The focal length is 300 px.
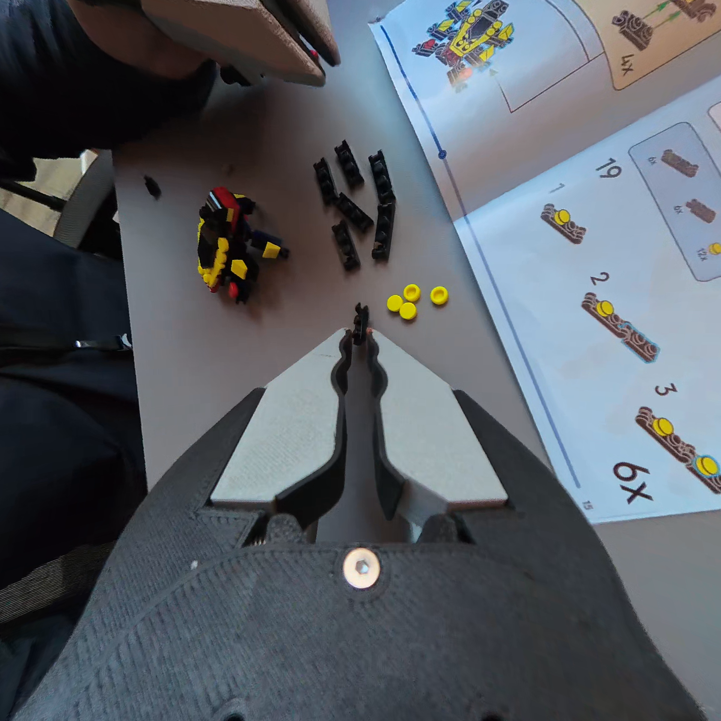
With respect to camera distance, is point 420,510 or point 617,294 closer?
point 420,510

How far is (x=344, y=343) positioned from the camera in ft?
0.40

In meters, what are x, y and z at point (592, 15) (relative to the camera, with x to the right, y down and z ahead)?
(0.082, -0.122, 0.107)

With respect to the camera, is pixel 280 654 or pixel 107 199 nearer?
pixel 280 654

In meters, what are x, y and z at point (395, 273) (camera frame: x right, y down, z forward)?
(0.018, -0.044, 0.154)

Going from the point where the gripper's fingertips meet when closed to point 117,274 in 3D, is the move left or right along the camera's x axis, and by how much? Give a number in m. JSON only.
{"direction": "left", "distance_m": 0.277}

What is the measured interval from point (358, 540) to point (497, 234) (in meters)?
0.16

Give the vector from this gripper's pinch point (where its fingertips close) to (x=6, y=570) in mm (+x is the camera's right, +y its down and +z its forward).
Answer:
(-274, 177, 82)

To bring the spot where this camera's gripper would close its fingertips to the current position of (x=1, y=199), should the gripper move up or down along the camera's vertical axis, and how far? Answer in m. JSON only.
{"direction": "up", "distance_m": 0.965}

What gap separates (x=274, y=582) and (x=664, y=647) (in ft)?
0.44

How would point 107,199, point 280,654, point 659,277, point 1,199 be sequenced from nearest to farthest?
point 280,654
point 659,277
point 107,199
point 1,199

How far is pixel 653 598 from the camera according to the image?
100mm

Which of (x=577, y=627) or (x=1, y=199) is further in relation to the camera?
(x=1, y=199)

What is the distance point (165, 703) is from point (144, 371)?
0.26 metres

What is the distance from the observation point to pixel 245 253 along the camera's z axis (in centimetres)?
18.5

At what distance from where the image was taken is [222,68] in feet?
0.65

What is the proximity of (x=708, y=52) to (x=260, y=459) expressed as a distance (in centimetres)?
19.1

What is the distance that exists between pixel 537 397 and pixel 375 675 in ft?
0.35

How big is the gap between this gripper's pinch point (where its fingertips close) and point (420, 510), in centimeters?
9.8

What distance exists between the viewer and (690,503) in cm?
9.8

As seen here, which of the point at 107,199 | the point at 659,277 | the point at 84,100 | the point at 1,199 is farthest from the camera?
the point at 1,199

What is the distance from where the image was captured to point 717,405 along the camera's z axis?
0.10m

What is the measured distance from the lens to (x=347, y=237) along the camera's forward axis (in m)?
0.16

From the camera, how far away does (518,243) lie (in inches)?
4.93

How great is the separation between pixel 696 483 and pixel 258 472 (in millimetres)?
135

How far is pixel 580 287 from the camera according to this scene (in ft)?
0.38

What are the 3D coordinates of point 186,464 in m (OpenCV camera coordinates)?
(-0.041, 0.025, 0.071)
